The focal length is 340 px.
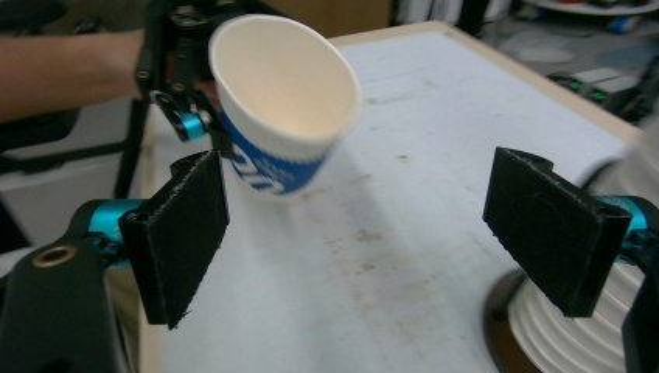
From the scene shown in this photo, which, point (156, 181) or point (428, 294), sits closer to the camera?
point (428, 294)

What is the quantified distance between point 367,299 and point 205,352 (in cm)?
11.9

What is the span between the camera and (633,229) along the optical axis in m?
0.07

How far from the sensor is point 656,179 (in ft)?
0.41

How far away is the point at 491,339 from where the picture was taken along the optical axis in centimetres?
22.1

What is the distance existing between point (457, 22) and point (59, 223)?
173.8 centimetres

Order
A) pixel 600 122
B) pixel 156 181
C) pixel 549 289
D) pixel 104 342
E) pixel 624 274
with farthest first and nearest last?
pixel 600 122, pixel 156 181, pixel 624 274, pixel 549 289, pixel 104 342

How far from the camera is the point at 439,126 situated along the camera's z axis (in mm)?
410

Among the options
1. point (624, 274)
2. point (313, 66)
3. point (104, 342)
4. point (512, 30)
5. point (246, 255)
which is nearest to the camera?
point (104, 342)

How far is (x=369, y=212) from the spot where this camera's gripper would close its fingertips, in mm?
205

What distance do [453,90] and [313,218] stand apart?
0.973 ft

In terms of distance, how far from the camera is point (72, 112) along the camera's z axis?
0.38 m

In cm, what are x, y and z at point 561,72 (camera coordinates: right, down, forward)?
(139.8, -68.8, 200.4)

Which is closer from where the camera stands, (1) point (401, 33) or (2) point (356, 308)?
(2) point (356, 308)

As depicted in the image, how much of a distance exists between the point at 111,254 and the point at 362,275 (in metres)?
0.22

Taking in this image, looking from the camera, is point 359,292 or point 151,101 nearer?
point 151,101

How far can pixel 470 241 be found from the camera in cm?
28.8

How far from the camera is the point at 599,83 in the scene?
188.9 cm

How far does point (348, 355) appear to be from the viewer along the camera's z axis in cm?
22.6

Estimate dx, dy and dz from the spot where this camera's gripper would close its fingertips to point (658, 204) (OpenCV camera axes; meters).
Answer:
(0.114, -0.002, 0.013)

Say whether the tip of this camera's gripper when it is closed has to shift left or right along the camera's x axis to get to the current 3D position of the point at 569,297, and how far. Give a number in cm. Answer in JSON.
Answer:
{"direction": "right", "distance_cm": 4.4}

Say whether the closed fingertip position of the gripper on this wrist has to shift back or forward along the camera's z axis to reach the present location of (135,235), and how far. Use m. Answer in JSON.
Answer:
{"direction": "back", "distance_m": 0.045}

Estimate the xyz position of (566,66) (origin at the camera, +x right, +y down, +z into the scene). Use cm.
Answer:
(146.3, -74.4, 205.6)

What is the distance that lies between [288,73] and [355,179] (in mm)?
167

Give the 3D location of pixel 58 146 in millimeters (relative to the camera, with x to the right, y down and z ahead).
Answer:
(-1232, -183, 1523)

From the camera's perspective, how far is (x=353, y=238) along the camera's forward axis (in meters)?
0.29

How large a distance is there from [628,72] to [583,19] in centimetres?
91.3
